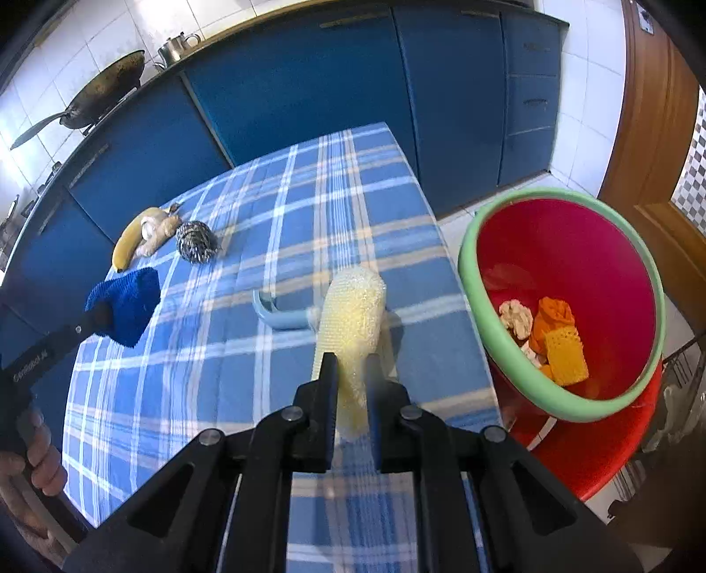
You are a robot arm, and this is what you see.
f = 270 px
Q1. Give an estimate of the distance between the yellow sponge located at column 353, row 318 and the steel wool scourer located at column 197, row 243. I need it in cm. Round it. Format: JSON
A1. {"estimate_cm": 21}

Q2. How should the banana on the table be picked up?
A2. Gently, without squeezing or bruising it

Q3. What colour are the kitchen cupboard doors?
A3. Dark blue

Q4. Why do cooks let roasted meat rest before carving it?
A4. Resting helps the meat keep its juices when it is cut.

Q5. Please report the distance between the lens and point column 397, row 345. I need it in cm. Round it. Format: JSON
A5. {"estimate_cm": 17}

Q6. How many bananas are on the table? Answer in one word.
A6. One

